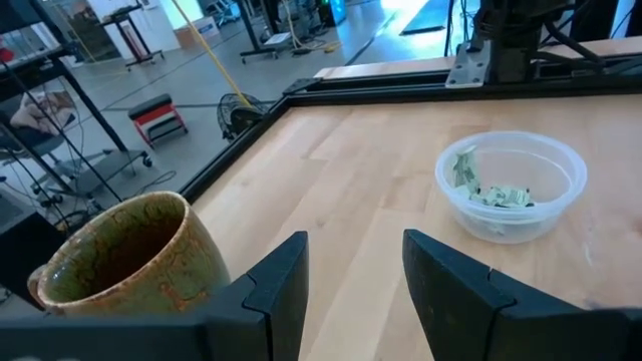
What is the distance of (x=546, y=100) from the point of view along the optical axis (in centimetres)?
41.6

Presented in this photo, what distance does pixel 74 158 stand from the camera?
3.029 meters

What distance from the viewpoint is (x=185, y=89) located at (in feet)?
14.545

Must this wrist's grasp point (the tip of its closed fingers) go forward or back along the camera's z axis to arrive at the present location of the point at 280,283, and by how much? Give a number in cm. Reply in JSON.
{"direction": "back", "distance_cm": 4.0}

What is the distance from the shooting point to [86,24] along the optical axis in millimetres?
5459

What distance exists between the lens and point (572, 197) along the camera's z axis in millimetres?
223

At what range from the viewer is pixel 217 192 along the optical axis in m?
0.461

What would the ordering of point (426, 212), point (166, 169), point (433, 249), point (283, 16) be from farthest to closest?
point (283, 16)
point (166, 169)
point (426, 212)
point (433, 249)

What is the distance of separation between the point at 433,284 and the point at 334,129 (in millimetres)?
441

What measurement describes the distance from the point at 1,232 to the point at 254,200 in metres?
1.330

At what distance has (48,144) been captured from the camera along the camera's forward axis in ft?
8.574

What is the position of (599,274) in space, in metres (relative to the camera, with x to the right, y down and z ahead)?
(0.197, 0.064, 0.230)

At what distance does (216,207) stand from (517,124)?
39.4 cm

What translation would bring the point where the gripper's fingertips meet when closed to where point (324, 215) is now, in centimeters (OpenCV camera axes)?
(-0.9, 1.5, 25.0)

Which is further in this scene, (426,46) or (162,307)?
(426,46)

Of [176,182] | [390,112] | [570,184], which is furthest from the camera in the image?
[176,182]

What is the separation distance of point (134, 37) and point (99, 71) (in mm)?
875

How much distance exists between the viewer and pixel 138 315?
0.194 metres

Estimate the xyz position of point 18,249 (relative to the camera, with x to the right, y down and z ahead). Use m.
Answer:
(-1.141, 0.243, 1.203)

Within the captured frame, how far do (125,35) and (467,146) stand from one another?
702.0cm

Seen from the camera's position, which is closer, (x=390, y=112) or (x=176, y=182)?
(x=390, y=112)

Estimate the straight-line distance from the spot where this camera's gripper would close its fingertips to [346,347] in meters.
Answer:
0.164

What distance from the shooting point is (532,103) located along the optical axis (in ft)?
1.372

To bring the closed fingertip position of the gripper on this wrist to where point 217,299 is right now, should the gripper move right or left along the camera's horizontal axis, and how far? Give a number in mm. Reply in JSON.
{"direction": "left", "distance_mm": 31}

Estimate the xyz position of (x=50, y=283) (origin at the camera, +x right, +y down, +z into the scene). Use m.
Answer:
(-0.180, 0.065, 0.212)

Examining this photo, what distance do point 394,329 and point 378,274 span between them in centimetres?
5.1

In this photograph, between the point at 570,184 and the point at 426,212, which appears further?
the point at 426,212
